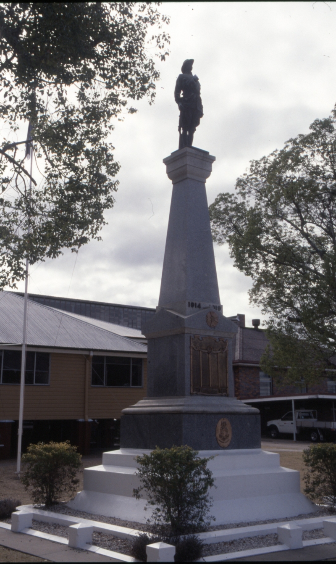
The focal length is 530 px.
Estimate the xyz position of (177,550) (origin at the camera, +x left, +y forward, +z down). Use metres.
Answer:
(-0.11, 6.32, 3.20)

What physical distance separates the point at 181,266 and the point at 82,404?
14.3 m

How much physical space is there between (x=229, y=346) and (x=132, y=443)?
8.65 feet

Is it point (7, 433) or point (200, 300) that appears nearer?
point (200, 300)

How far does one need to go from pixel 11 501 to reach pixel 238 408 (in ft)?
14.9

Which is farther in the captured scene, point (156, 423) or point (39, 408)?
point (39, 408)

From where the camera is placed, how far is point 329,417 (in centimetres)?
3241

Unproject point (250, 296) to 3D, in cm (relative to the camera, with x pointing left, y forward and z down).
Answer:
(-324, 2066, 57)

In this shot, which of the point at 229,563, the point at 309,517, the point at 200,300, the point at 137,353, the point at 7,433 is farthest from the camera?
the point at 137,353

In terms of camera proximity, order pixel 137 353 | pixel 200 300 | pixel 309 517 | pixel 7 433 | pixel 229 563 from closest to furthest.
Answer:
pixel 229 563 → pixel 309 517 → pixel 200 300 → pixel 7 433 → pixel 137 353

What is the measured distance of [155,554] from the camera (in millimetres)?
6094

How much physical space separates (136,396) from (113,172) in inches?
618

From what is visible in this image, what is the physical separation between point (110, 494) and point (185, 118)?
308 inches

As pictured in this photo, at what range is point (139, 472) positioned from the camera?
803cm

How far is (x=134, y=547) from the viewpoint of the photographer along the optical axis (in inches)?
258

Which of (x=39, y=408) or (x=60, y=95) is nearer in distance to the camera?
(x=60, y=95)

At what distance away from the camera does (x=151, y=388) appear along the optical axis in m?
10.4

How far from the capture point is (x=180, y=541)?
6.58 m

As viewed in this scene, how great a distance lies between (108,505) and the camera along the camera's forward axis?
888cm

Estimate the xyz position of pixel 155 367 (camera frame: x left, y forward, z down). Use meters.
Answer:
(0.24, 10.39, 1.68)

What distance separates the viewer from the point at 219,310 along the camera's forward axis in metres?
10.6

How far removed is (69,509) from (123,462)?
4.24 feet

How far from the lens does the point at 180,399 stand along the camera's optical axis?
9.47 m
